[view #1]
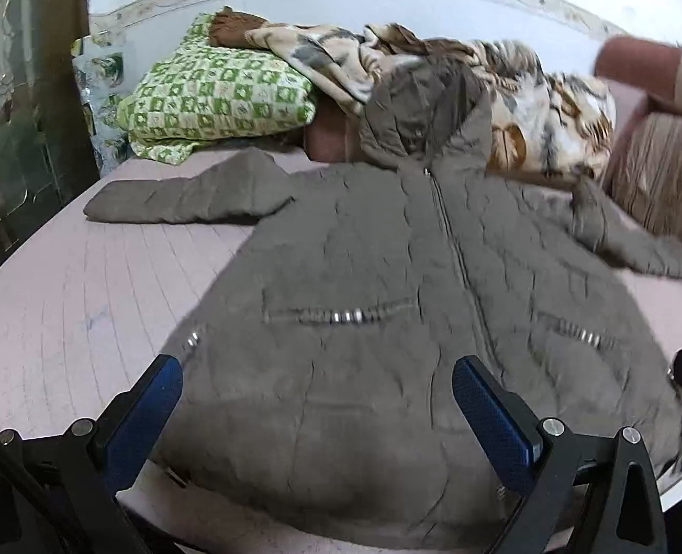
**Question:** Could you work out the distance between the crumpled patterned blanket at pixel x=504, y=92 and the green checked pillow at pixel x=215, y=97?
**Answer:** Around 26.9 in.

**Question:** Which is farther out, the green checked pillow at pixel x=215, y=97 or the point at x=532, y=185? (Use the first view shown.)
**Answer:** The point at x=532, y=185.

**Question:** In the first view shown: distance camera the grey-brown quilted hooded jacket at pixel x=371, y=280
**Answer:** Around 12.4 in.

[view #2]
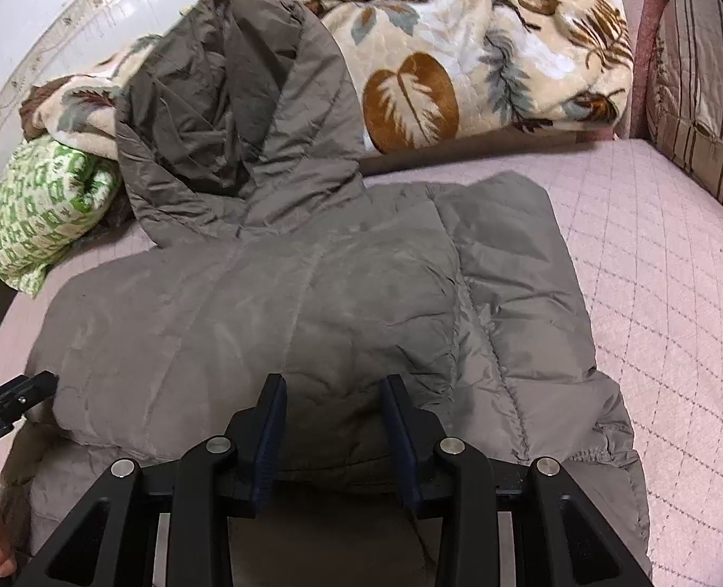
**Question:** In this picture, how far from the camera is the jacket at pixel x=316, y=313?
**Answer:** Around 5.6 in.

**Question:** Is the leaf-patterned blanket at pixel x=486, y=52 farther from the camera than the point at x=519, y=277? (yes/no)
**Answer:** Yes.

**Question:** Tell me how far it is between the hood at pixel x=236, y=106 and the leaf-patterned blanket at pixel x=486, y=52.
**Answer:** Around 10.8 in.

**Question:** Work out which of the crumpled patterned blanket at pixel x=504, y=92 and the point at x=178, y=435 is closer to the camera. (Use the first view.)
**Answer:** The point at x=178, y=435.

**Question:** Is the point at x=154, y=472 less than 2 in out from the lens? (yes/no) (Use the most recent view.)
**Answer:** No.

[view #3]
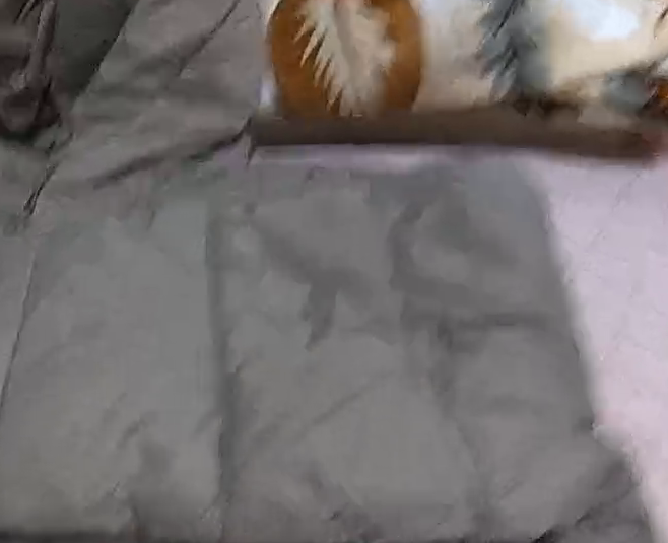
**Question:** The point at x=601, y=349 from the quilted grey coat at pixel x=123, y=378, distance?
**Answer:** Around 8.5 in.

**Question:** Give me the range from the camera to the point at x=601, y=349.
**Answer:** Around 11.0 in.

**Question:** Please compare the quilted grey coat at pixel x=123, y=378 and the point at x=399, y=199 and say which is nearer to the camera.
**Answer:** The quilted grey coat at pixel x=123, y=378.

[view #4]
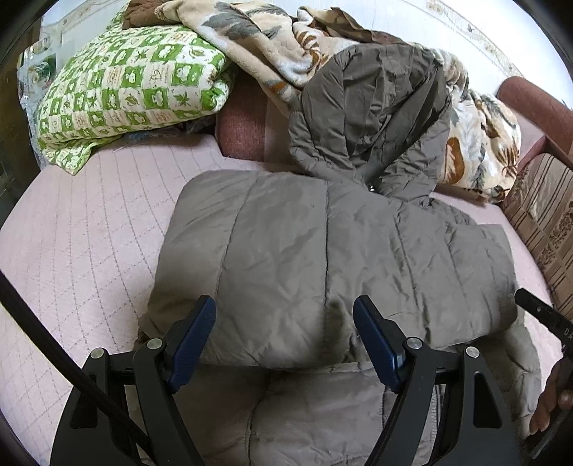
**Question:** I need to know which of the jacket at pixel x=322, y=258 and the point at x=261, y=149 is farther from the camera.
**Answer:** The point at x=261, y=149.

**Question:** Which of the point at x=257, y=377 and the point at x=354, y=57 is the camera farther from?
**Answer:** The point at x=354, y=57.

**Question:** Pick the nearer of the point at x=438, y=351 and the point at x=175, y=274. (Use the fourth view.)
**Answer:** The point at x=438, y=351.

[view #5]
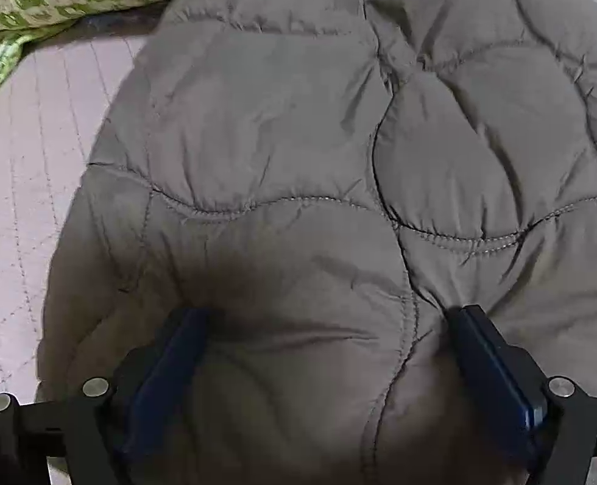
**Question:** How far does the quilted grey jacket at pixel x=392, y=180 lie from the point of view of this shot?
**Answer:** Around 4.7 in.

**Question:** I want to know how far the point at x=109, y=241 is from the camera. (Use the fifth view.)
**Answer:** Around 4.9 in.

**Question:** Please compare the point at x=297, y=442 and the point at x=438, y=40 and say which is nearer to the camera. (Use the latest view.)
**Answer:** The point at x=297, y=442.

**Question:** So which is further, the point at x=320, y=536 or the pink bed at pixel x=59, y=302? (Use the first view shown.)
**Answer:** The pink bed at pixel x=59, y=302.

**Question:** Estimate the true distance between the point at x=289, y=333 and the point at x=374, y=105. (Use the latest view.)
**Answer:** Around 3.5 in.

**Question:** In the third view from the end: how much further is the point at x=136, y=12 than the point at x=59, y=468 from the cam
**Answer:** Around 6.9 in.

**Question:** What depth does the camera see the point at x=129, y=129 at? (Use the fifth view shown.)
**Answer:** Around 5.8 in.

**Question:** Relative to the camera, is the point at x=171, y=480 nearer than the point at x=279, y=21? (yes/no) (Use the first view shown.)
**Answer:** Yes.

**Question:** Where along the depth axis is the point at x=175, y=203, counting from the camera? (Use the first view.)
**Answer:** Around 18.6 in.

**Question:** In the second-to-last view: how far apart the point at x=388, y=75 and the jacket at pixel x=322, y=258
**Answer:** Around 10.7 in.

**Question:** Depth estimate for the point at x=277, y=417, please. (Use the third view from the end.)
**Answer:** Around 6.9 in.

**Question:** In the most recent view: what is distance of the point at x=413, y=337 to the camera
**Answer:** Around 3.9 in.

